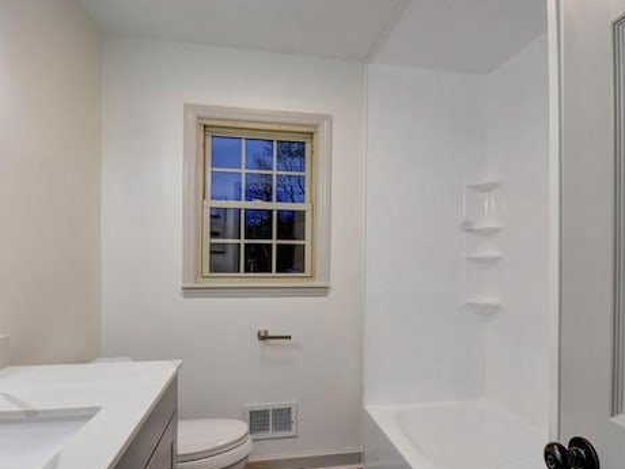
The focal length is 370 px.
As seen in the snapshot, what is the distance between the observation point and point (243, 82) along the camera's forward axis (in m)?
2.23

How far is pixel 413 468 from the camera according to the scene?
153 centimetres

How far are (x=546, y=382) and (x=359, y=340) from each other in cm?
101

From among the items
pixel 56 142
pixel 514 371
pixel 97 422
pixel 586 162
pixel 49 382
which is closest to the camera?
pixel 586 162

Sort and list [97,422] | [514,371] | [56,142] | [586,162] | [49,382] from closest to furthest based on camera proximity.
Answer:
[586,162] < [97,422] < [49,382] < [56,142] < [514,371]

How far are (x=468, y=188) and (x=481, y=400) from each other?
134cm

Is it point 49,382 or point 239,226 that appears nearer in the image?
point 49,382

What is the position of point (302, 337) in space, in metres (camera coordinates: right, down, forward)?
(-0.06, 0.62, 2.18)

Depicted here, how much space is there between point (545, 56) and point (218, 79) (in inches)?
69.2

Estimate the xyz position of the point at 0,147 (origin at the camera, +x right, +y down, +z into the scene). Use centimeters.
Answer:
(-102, -28, 128)

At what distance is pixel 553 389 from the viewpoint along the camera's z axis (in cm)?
69

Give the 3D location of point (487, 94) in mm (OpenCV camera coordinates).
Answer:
(1124, -889, 2413)

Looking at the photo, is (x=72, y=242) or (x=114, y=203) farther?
(x=114, y=203)

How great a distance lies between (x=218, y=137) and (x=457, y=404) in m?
2.18

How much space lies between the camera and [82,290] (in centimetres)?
185

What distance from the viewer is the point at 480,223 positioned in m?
2.32

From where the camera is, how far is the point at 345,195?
2.29 meters

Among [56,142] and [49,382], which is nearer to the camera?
[49,382]

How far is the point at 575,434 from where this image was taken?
638 mm

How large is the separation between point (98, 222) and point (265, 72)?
4.12 feet

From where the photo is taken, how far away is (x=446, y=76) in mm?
2381

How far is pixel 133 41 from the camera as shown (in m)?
2.15

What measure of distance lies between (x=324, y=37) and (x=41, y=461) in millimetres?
2129
